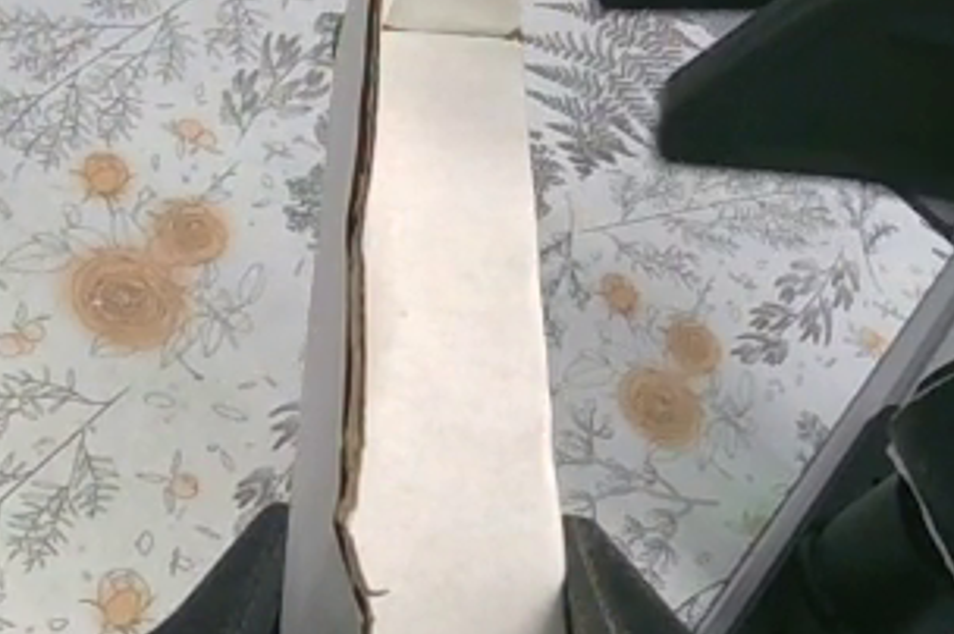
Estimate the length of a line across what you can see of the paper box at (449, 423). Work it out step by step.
Physical span ≈ 2.4 cm
Endpoints: (301, 434), (548, 416)
Span in pixels = sqrt((548 - 301)^2 + (434 - 416)^2) = 248 px
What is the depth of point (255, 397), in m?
0.489
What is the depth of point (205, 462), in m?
0.467
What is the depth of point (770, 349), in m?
0.611
